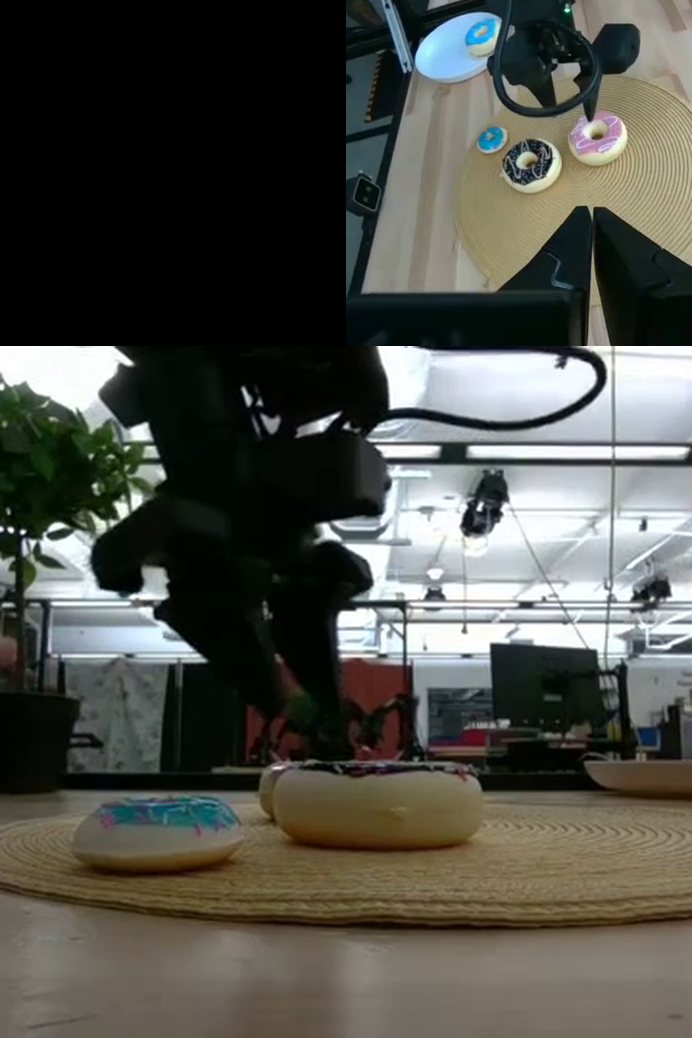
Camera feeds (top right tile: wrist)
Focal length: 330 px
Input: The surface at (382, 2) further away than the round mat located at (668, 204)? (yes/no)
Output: Yes
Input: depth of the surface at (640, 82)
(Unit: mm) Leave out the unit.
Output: 496
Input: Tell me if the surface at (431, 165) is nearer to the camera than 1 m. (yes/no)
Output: Yes
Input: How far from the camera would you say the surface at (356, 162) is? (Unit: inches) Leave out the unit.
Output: 76.7
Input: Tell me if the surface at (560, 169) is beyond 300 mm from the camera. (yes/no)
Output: Yes
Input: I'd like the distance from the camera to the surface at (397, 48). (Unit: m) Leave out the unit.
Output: 0.726
